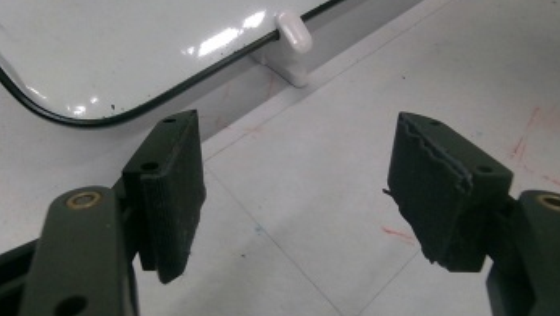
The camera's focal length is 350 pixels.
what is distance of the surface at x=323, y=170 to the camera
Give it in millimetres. approximately 162mm
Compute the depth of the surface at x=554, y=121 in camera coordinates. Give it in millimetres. approximately 181mm
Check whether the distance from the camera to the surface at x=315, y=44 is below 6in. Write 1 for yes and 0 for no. 0
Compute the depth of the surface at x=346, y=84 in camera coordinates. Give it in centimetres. approximately 19.5cm
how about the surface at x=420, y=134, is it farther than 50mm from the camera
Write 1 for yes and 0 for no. 1
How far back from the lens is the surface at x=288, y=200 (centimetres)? approximately 15.2cm
